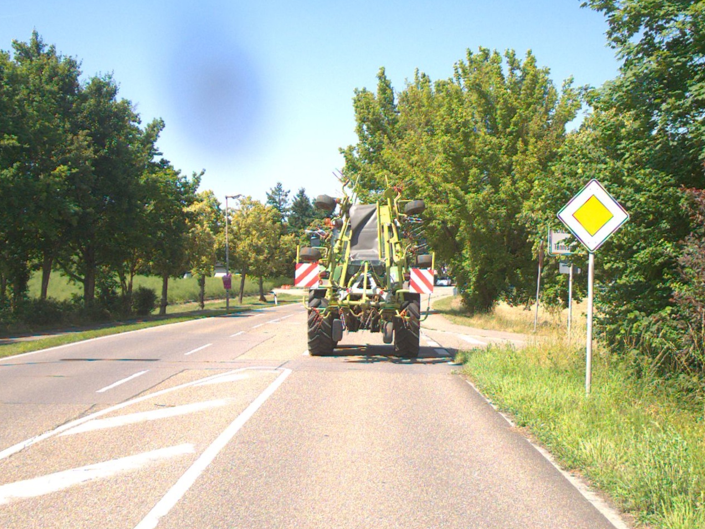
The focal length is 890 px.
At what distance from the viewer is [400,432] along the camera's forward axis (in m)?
9.08

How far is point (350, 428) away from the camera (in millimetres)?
9370

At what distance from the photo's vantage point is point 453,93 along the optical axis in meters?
45.2

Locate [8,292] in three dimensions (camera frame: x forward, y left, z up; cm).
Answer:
(3887, 1477, -116)

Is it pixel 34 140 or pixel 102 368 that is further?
pixel 34 140

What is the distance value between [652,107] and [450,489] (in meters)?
6.69

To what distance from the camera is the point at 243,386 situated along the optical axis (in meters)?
12.9

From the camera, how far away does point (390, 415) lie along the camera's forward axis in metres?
10.2

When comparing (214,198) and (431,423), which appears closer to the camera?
(431,423)

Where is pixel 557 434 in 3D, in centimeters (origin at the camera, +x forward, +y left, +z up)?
(823, -190, -151)

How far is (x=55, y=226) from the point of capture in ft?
116

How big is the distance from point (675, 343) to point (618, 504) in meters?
5.55

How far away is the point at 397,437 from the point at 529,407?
5.72ft

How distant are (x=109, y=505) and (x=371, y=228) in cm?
1017

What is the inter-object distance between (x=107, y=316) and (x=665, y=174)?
35.9 meters

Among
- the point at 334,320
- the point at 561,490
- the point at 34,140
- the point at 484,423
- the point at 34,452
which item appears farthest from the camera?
the point at 34,140

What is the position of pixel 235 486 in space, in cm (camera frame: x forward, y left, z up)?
(676, 89, -160)

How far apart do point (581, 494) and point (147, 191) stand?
4019 cm

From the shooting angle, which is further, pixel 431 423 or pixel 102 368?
pixel 102 368

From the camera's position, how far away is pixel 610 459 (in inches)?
281

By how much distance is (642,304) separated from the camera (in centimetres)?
1225

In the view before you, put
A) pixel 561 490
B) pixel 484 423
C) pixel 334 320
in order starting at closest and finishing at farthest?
pixel 561 490 < pixel 484 423 < pixel 334 320

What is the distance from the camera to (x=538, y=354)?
55.5 ft
